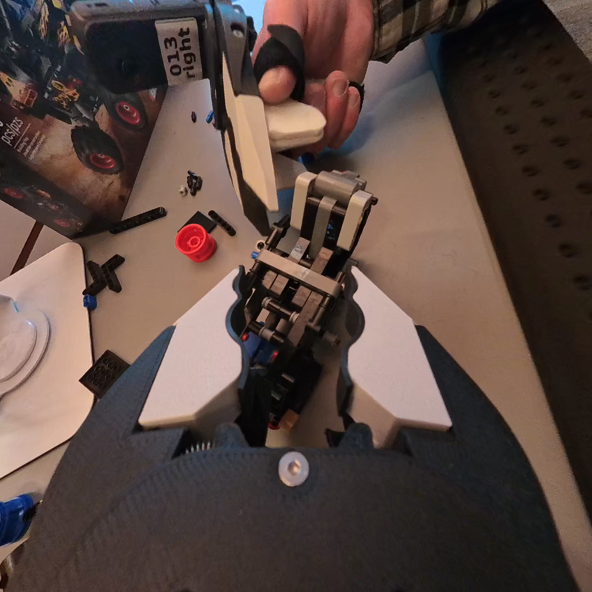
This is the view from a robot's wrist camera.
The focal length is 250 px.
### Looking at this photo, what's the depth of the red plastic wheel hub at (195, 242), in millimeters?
239

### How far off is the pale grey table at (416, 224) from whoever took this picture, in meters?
0.202

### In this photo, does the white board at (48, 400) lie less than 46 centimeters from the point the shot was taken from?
yep

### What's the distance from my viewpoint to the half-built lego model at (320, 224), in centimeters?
13.5

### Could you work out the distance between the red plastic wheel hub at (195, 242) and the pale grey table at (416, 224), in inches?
7.8

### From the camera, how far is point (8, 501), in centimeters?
18.7

